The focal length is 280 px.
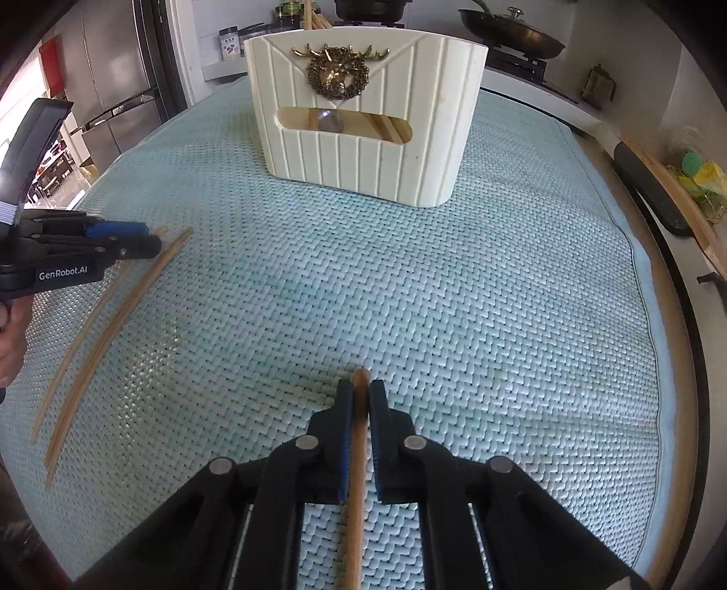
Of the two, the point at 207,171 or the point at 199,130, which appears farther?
the point at 199,130

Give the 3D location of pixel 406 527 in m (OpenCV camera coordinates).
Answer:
(0.021, 0.093, 0.095)

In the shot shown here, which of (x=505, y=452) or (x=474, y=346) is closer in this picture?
(x=505, y=452)

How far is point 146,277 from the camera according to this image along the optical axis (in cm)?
15.8

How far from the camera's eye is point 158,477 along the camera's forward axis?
97 mm

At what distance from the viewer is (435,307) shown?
148 millimetres

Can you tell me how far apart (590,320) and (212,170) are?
0.35 metres

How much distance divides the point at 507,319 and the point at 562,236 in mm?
117

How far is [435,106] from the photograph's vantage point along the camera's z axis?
118mm

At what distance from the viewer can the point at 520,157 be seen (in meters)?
0.25

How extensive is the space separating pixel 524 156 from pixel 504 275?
21.6 cm

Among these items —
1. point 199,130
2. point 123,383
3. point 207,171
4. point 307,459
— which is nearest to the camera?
point 307,459

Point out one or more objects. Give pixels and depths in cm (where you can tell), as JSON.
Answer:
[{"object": "cream ribbed utensil holder", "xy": [364, 159], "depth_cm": 16.6}, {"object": "single chopstick", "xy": [357, 477], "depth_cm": 10.5}, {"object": "brass deer-head emblem", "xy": [336, 73]}]

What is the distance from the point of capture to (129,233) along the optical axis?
154 millimetres

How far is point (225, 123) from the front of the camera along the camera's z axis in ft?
0.94

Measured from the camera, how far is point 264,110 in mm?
150

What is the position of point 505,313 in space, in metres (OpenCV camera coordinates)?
(0.085, 0.000, 0.147)

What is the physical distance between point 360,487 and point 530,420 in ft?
0.30
